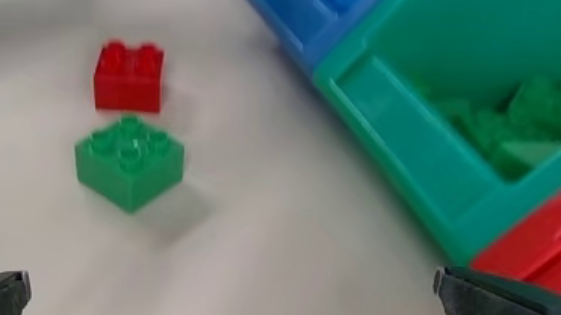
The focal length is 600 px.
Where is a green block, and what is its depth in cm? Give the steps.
Location: (130, 159)
Edges: (90, 187), (169, 136)
Size in the image = √((169 - 90)² + (187 - 136)²) = 94 px
Physical size ≈ 4.1 cm
Depth = focal length × physical size / size in the image = 600 × 4.1 / 94 = 26.2 cm
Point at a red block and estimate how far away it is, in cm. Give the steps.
Location: (127, 84)
Edges: (94, 74), (160, 79)
Size in the image = √((160 - 94)² + (79 - 74)²) = 66 px
Physical size ≈ 3.2 cm
Depth = focal length × physical size / size in the image = 600 × 3.2 / 66 = 29.1 cm
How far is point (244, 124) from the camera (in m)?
0.303
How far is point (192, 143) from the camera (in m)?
0.291
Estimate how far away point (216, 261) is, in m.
0.237
